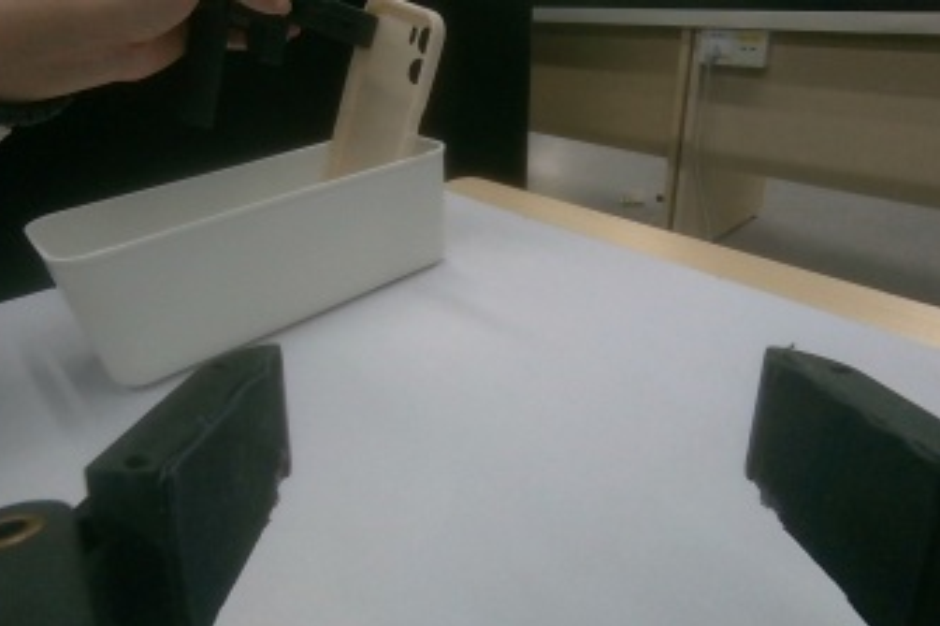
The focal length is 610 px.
Q: real length of the bin @ [248, 245]?
A: About 25.3 cm
Q: nearer the camera? the case @ [385, 91] or the bin @ [248, 245]
A: The bin
